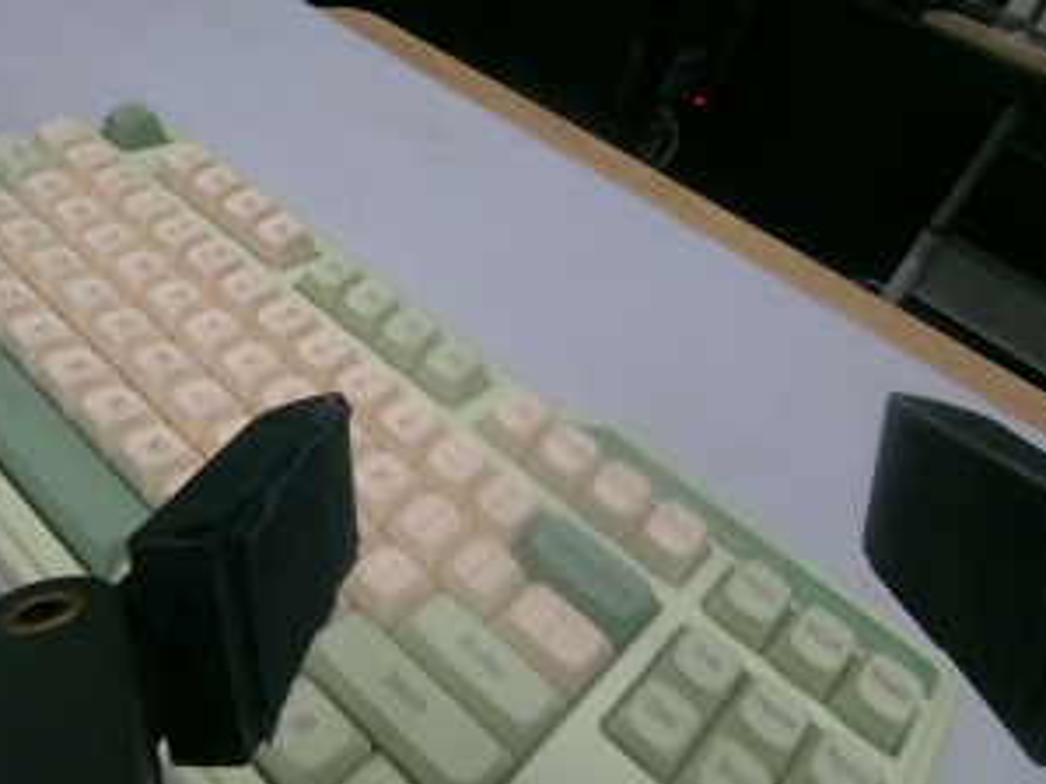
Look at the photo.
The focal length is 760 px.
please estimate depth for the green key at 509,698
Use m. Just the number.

0.166

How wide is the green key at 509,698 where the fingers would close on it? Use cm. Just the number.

1.5

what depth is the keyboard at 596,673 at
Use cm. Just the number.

18.0

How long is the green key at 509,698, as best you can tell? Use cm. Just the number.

3.9

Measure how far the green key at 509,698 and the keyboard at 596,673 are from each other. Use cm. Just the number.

2.4

